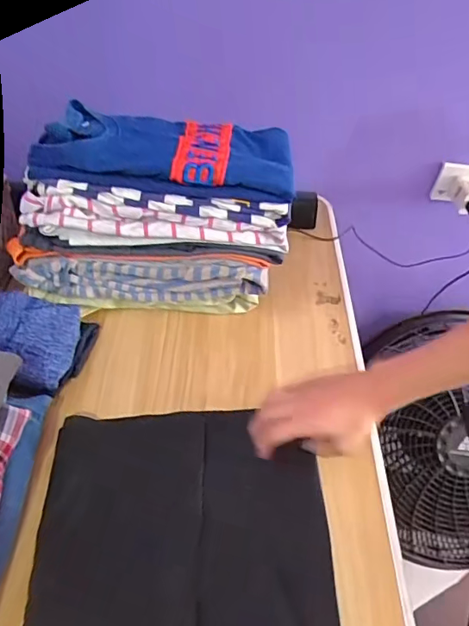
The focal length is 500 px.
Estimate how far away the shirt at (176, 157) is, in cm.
60.0
